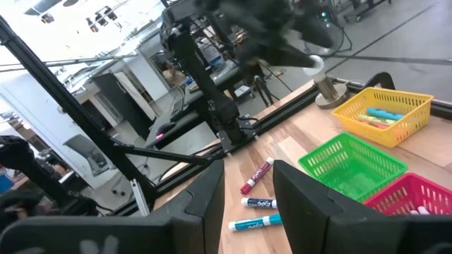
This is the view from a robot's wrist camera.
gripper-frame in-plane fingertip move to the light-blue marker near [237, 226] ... 0.4 inches to the right, 11.3 inches down
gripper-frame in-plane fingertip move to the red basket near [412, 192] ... 9.4 inches to the right, 5.3 inches down
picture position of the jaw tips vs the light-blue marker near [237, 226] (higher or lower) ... higher
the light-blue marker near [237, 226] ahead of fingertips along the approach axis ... 10.3 inches
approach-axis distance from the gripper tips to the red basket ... 6.3 inches
